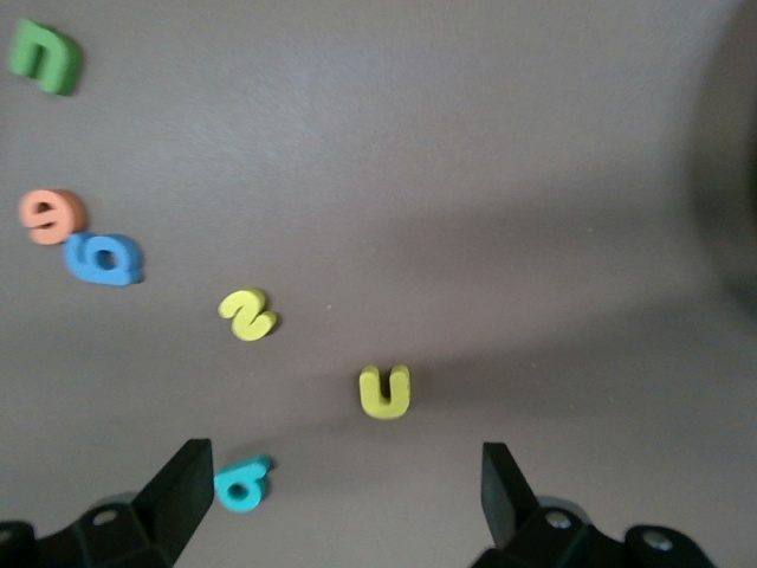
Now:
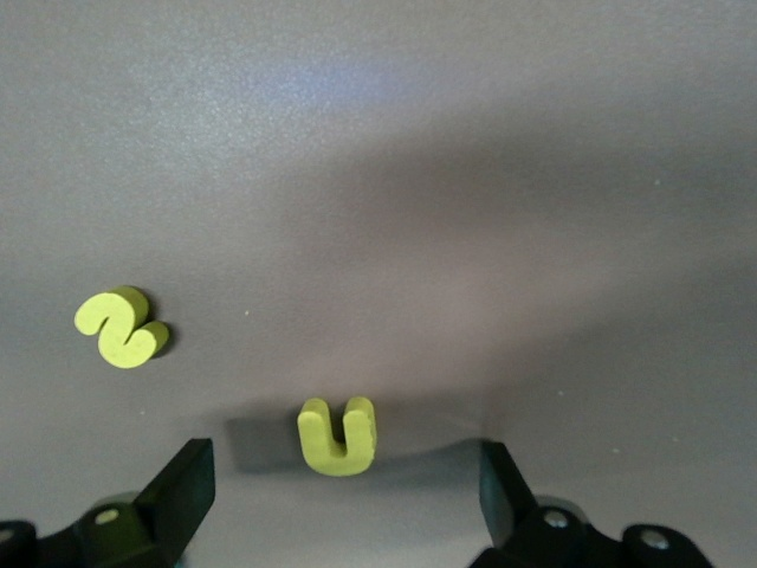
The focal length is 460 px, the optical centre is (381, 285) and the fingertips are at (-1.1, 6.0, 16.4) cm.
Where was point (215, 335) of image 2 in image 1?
[308, 320]
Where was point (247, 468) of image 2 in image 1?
[322, 412]
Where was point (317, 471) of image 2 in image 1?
[370, 415]
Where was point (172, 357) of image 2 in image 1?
[278, 334]
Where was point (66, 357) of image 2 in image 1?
[208, 334]
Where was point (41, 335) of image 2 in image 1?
[194, 318]
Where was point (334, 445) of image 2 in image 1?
[382, 397]
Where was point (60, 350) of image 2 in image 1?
[204, 329]
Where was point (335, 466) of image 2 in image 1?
[382, 412]
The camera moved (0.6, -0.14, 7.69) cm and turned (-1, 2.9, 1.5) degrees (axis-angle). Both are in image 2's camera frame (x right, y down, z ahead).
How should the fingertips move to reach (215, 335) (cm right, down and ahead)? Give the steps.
In image 1: (308, 320)
Lens distortion: small
Without the rotation = (308, 320) rotated by (1, -2.9, -1.5) degrees = (285, 314)
Parallax in x = 285 − 215 = 70 px
Pixels from centre = 285 − 381 = -96 px
Depth = (focal length × move right − pixels from centre × move ahead) / parallax = (460 × 0.6 − (-96) × 7.69) / 70 = (276 − (-738.24)) / 70 = 1014.24 / 70 = 14.5 cm
Right of the camera = (x − centre x) × depth / focal length = (215 − 381) × 14.5 / 460 = -5.2 cm
Down from the camera = (y − centre y) × depth / focal length = (335 − 285) × 14.5 / 460 = 1.6 cm
From the fingertips = (right, down, depth) − fingertips = (-5.2, 1.6, 14.5) − (-1.1, 6.0, 16.4) = (-4.1, -4.4, -1.9) cm
If I closed now, would that point be between the fingertips? no
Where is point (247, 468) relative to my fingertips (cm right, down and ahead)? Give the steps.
In image 1: (322, 412)
Lens distortion: small
Without the rotation = (322, 412) rotated by (1, -2.9, -1.5) degrees = (302, 406)
Parallax in y = 406 − 468 = -62 px
Pixels from centre = 406 − 285 = 121 px
Depth = (focal length × move down − pixels from centre × move ahead) / parallax = (460 × (-0.14) − 121 × 7.69) / (-62) = (-64.4 − 930.49) / (-62) = -994.89 / (-62) = 16.0 cm
Right of the camera = (x − centre x) × depth / focal length = (247 − 381) × 16.0 / 460 = -4.7 cm
Down from the camera = (y − centre y) × depth / focal length = (468 − 285) × 16.0 / 460 = 6.4 cm
From the fingertips = (right, down, depth) − fingertips = (-4.7, 6.4, 16.0) − (-1.1, 6.0, 16.4) = (-3.6, 0.4, -0.4) cm
If I closed now, would that point be between the fingertips? maybe
